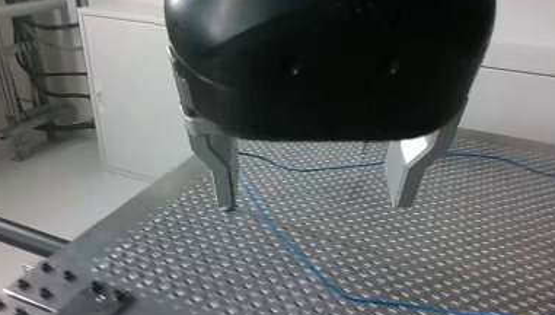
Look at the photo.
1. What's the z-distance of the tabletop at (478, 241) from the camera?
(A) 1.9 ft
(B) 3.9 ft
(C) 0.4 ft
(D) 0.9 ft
(A) 1.9 ft
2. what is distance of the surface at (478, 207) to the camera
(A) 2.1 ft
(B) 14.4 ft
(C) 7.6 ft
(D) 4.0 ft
(A) 2.1 ft
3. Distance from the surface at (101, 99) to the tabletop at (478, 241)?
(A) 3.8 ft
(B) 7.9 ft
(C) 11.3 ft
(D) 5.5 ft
(D) 5.5 ft
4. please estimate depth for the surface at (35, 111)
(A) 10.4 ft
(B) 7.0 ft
(B) 7.0 ft
